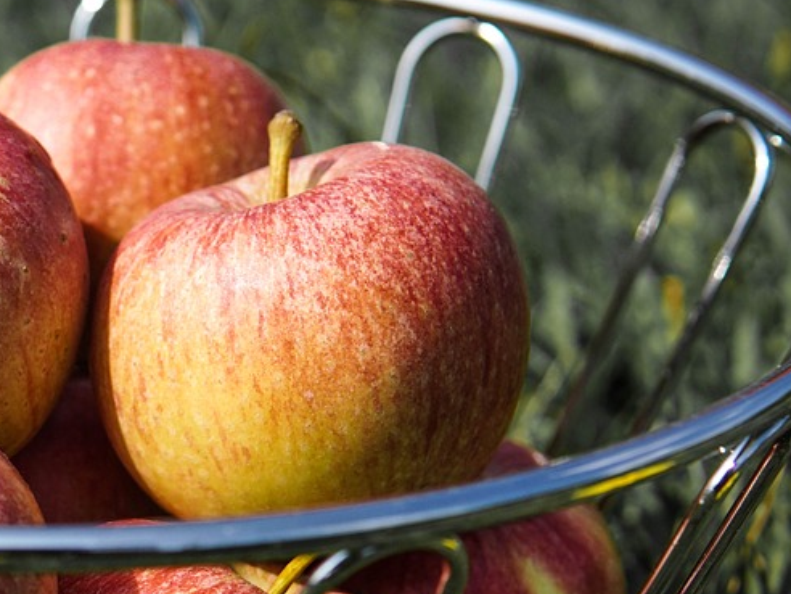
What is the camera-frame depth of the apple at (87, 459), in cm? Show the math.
Edge pixels: (74, 376), (150, 518)
Physical size across the line of sight ≈ 2.7 cm
Apparent size = √((150 - 74)² + (518 - 376)²) = 161 px
Focal length ≈ 4340 px
Distance from the camera = focal length × physical size / apparent size = 4340 × 2.7 / 161 = 72.8 cm
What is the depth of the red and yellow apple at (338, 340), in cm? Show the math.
Edge pixels: (92, 318), (530, 318)
Physical size across the line of sight ≈ 7.0 cm
Apparent size = 530 - 92 = 438 px
Distance from the camera = focal length × physical size / apparent size = 4340 × 7.0 / 438 = 69.4 cm
